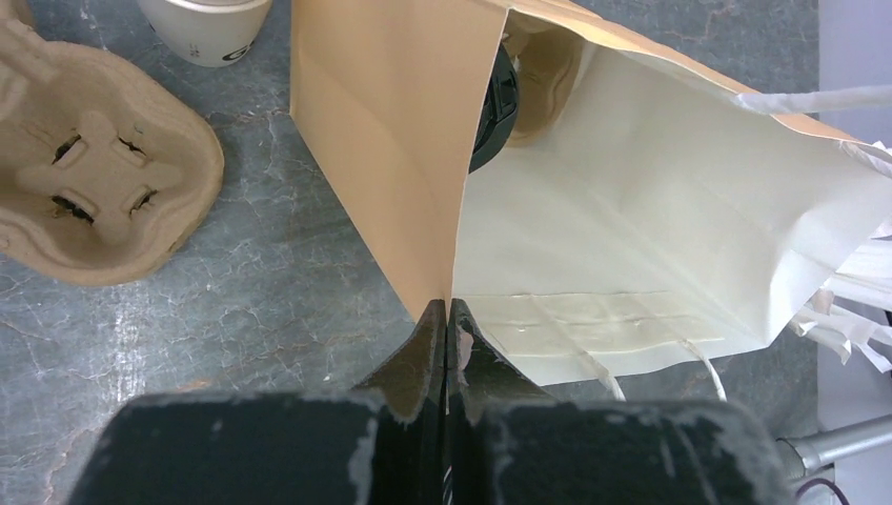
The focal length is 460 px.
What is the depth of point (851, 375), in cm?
66.5
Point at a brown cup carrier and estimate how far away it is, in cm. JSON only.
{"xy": [113, 155], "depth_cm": 25.3}
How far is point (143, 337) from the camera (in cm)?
29.0
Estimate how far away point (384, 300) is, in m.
0.364
